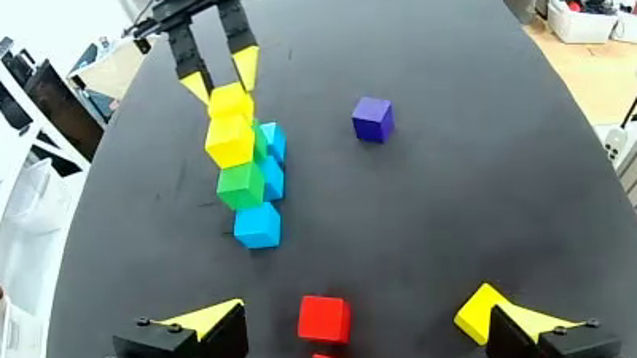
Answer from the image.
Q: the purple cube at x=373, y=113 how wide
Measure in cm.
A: Roughly 3.8 cm.
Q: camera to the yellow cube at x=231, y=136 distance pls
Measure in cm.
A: I'd estimate 24.3 cm.
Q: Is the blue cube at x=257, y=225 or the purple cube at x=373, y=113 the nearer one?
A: It looks like the blue cube is nearer.
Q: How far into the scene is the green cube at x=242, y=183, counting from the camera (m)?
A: Close to 0.252 m.
